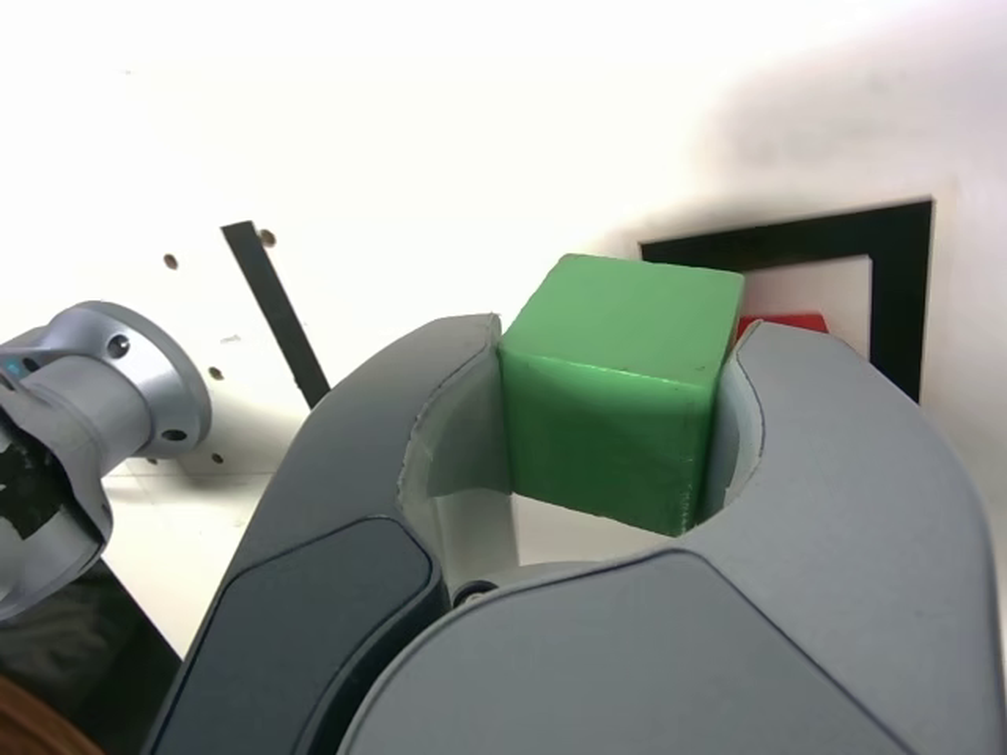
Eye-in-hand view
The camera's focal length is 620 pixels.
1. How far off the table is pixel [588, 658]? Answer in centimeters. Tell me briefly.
It's 20.1 cm up.
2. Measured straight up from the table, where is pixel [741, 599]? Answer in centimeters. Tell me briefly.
Its height is 19.2 cm.
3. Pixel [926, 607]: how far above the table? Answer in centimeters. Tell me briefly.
Its height is 18.9 cm.
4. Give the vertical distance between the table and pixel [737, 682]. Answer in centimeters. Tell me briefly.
Its height is 20.0 cm.
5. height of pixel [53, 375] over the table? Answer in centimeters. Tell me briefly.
Its height is 4.4 cm.
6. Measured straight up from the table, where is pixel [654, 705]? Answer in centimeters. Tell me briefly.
It's 20.4 cm up.
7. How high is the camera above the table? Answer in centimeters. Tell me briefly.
It's 23.5 cm up.
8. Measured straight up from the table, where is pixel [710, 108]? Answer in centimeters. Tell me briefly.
Its height is 0.0 cm.
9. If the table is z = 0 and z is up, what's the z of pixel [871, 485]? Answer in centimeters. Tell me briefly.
It's 17.3 cm up.
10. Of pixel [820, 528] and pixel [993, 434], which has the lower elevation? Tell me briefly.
It's pixel [993, 434].
